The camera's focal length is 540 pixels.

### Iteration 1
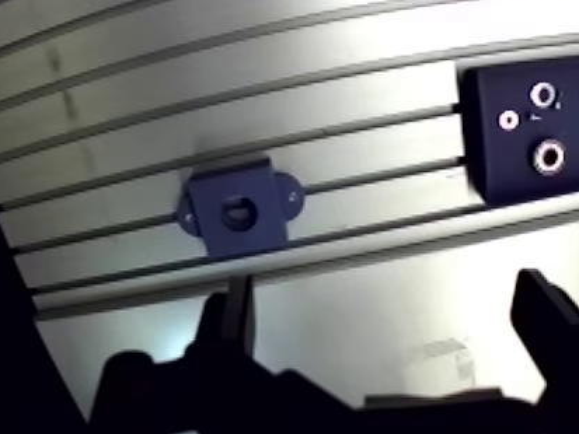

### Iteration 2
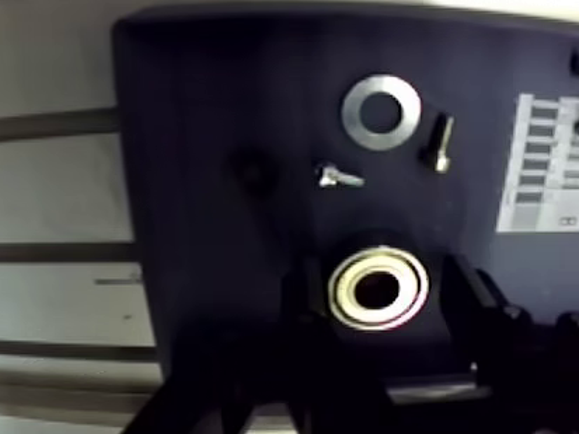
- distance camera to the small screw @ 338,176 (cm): 16.3
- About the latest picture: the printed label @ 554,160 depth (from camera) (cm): 16.6
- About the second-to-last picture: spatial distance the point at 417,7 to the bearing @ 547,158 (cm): 18.8

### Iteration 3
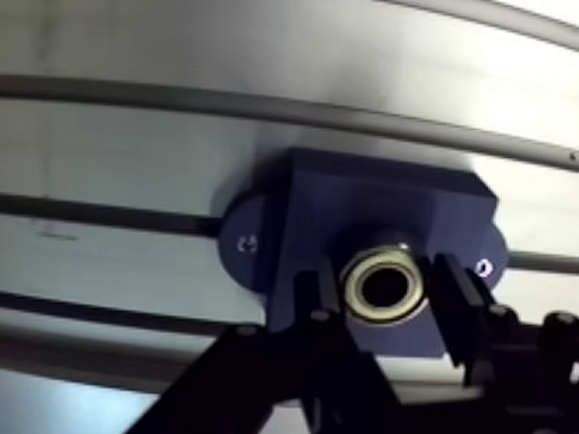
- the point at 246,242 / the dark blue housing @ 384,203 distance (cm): 5.4

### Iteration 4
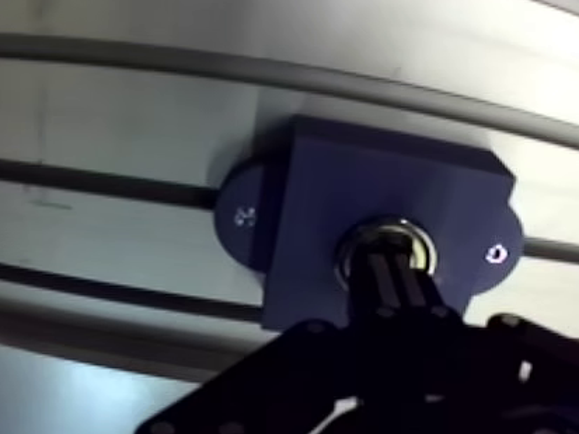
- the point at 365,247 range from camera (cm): 17.4
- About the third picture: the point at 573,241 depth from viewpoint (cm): 22.1
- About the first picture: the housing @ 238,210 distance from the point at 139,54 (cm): 17.0
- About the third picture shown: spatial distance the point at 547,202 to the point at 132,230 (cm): 17.3
